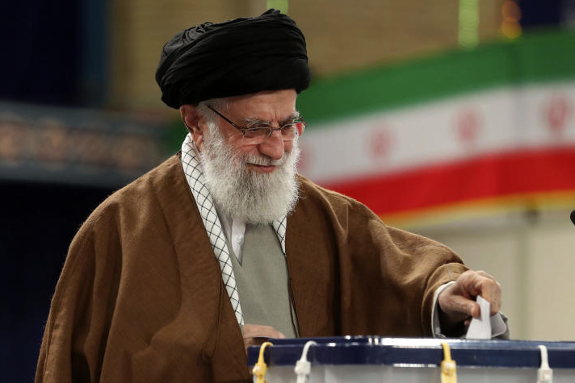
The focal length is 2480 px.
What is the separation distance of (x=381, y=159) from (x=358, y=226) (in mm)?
8018

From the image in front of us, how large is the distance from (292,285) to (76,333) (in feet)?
1.58

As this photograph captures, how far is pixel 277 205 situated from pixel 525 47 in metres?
6.89

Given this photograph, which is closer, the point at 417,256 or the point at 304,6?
the point at 417,256

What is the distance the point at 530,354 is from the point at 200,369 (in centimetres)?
116

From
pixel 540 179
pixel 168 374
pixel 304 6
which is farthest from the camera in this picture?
pixel 304 6

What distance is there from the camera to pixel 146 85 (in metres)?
17.5

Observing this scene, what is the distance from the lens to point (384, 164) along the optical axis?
13395 millimetres

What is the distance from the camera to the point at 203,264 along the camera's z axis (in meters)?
4.99

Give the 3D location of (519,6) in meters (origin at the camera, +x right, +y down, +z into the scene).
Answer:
(1.51, -1.21, 16.15)

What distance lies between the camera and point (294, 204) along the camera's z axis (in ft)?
17.6

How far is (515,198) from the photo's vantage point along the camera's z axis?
11985 mm

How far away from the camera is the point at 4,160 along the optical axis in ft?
52.6

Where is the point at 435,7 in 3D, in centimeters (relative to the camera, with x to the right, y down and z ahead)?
(108, -134, 1796)

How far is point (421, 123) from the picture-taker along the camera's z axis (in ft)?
42.3

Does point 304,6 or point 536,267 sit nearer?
point 536,267

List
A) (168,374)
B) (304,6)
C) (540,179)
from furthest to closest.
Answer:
(304,6), (540,179), (168,374)

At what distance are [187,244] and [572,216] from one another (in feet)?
2.70

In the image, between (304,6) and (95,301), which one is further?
(304,6)

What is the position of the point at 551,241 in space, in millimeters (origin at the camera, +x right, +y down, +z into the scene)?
(1347, 255, 12600)

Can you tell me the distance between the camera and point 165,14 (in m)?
17.1

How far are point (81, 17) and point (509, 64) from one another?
20.3 ft

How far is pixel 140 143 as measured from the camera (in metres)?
16.9
